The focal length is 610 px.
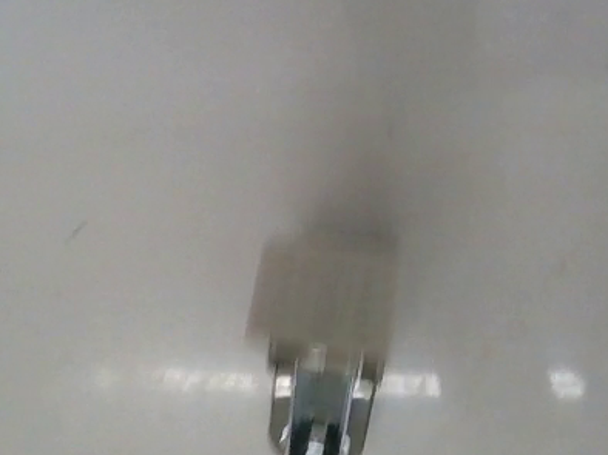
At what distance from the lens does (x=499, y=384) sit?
15.8cm

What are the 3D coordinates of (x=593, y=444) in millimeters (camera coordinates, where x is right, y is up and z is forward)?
(79, -60, 161)

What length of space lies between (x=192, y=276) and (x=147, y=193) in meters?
0.025

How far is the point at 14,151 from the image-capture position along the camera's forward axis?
0.154 metres

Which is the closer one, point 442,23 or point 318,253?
point 442,23

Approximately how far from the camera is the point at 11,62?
146 mm

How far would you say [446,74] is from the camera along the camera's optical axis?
0.133 metres

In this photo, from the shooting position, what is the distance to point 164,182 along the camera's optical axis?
0.496 feet

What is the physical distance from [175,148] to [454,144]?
0.065 metres

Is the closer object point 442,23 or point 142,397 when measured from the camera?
point 442,23

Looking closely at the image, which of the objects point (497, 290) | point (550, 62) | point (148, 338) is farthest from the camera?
point (148, 338)

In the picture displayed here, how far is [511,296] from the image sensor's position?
0.489 feet

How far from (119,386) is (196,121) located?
0.277 ft

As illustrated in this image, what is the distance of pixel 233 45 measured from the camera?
137 millimetres

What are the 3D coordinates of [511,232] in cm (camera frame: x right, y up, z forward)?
(4.9, -0.1, 14.3)

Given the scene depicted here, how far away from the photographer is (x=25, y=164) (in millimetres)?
155

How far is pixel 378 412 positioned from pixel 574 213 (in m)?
0.074

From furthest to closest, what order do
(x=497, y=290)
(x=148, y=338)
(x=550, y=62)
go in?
(x=148, y=338) > (x=497, y=290) > (x=550, y=62)

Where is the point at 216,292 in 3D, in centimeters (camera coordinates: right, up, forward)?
(-2.3, -1.7, 16.1)

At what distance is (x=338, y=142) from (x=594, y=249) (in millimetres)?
65

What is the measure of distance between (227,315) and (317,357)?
2.9 centimetres

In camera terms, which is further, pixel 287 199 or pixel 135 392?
pixel 135 392

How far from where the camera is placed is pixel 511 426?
0.163 m
